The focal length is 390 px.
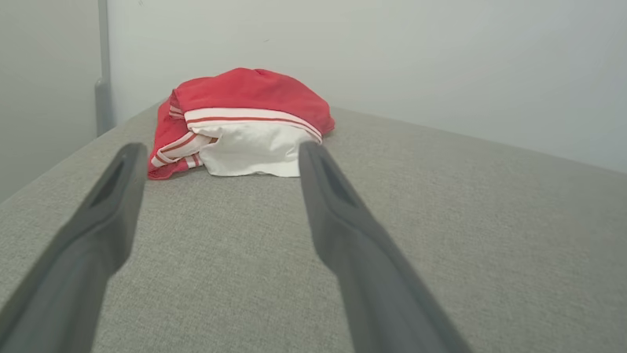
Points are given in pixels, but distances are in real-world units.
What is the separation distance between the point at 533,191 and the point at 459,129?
33.0 cm

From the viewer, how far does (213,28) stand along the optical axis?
2.458 ft

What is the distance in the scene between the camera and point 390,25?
0.687m

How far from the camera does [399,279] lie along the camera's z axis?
0.231 feet

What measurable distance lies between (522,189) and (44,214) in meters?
0.464

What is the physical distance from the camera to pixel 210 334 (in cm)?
24.5

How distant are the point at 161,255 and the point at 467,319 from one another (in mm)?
216

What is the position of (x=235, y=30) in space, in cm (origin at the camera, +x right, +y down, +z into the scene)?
(-15.6, -29.8, 74.2)

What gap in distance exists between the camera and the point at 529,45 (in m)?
0.667

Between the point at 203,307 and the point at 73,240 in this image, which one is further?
the point at 203,307

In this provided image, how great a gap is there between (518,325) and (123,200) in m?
0.291

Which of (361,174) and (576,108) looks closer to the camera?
(361,174)

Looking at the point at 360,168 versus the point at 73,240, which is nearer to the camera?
the point at 73,240

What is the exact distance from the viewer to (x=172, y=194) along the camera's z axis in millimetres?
337

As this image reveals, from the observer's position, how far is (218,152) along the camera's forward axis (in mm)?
356

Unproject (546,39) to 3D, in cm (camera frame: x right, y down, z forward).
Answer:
(36.9, -22.0, 65.8)

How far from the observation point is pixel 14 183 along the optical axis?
66.5 centimetres

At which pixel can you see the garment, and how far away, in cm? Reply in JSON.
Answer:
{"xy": [241, 120], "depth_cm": 36.4}
